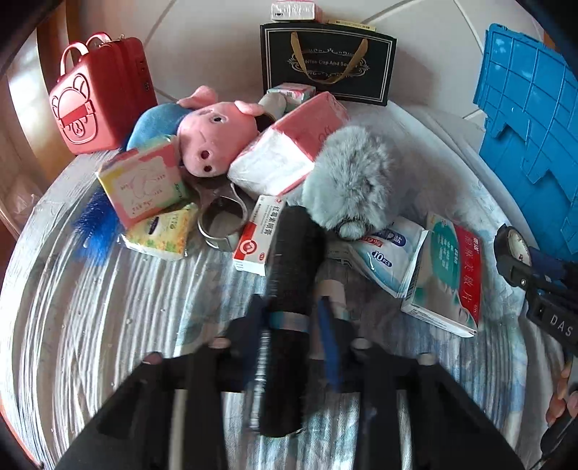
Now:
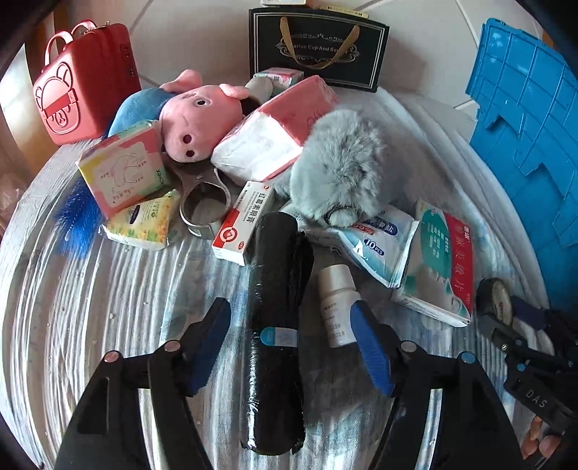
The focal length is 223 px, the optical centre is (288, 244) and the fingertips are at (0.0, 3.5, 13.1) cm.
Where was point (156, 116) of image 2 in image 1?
[174, 132]
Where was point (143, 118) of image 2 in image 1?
[161, 133]
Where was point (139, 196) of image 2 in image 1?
[158, 208]
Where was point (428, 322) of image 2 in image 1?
[437, 332]
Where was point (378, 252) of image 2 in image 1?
[386, 264]
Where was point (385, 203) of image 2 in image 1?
[394, 215]
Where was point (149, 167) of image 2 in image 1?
[168, 181]
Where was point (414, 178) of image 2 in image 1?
[424, 190]
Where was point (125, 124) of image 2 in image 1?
[143, 138]
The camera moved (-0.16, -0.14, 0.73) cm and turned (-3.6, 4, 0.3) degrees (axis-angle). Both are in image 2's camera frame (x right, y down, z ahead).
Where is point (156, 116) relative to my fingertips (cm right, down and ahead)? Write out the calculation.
Match in image 1: (174, 132)
Lens distortion: too large to triangulate
Depth by eye ~ 17.1 cm
Right of the camera ~ -13.5 cm
Down from the camera ~ -13.2 cm
From the fingertips = (right, down, depth) - fingertips = (-13.5, -13.2, 17.1) - (0.0, 3.5, 13.1) = (-13.5, -16.7, 4.0) cm
If I closed now, would that point be between the fingertips? no
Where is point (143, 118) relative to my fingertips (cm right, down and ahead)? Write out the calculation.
Match in image 1: (161, 133)
Lens distortion: too large to triangulate
Depth by eye ~ 16.7 cm
Right of the camera ~ -15.1 cm
Down from the camera ~ -13.2 cm
From the fingertips = (right, down, depth) - fingertips = (-15.1, -13.2, 16.7) - (0.0, 3.5, 13.1) = (-15.1, -16.7, 3.6) cm
If I closed now, would that point be between the fingertips? no
